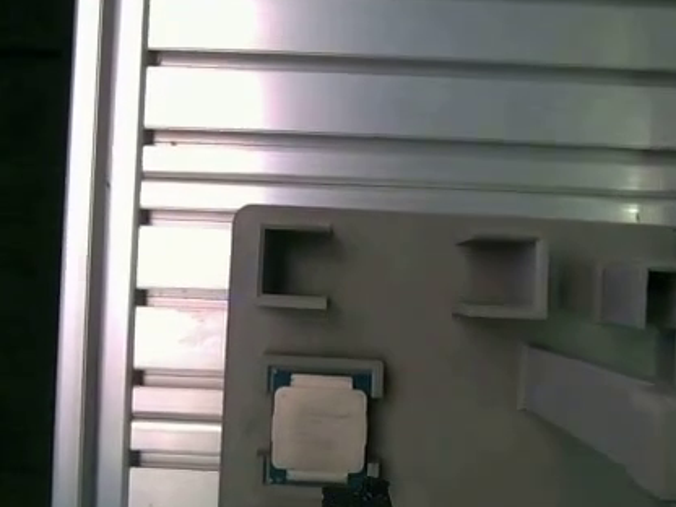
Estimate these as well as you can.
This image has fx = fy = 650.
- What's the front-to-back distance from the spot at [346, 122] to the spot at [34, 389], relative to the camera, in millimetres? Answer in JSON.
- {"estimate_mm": 808}
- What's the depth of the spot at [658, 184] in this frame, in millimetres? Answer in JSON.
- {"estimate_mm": 327}
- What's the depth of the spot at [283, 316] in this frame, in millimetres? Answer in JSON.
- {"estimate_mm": 313}
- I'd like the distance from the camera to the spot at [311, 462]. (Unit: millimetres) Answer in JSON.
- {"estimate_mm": 297}
